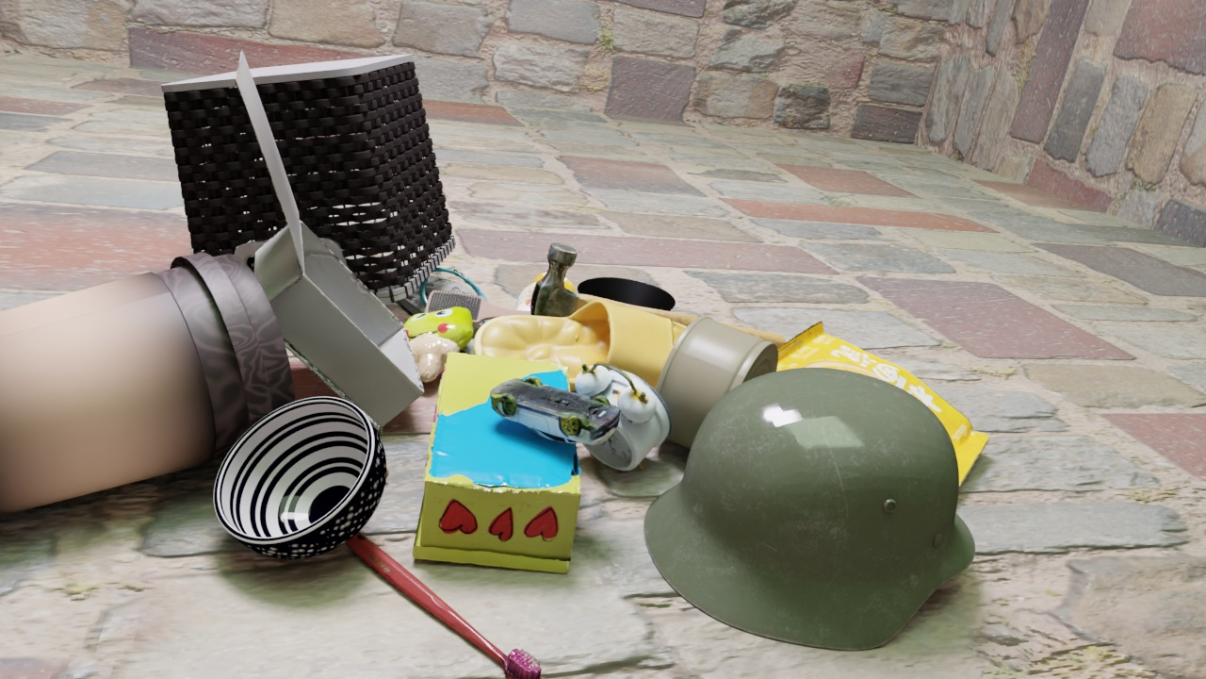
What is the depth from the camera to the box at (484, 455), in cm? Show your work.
Opposite edges: (499, 357), (500, 568)
Actual size across the view ≈ 17.6 cm
Size in pixels = sqrt((500 - 499)^2 + (568 - 357)^2) = 211 px
Focal length ≈ 860 px
Distance = focal length * actual size / size in pixels = 860 * 17.6 / 211 = 71.7 cm
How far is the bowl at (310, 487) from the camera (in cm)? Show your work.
Opposite edges: (215, 477), (387, 477)
Actual size across the view ≈ 12.5 cm
Size in pixels = 387 - 215 = 172 px
Distance = focal length * actual size / size in pixels = 860 * 12.5 / 172 = 62.5 cm
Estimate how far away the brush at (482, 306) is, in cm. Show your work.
Opposite edges: (430, 292), (527, 314)
Actual size across the view ≈ 11.3 cm
Size in pixels = sqrt((527 - 430)^2 + (314 - 292)^2) = 99 px
Distance = focal length * actual size / size in pixels = 860 * 11.3 / 99 = 98.2 cm
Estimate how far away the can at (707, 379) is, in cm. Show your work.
Opposite edges: (668, 438), (774, 343)
Actual size across the view ≈ 13.7 cm
Size in pixels = sqrt((774 - 668)^2 + (438 - 343)^2) = 142 px
Distance = focal length * actual size / size in pixels = 860 * 13.7 / 142 = 83.0 cm
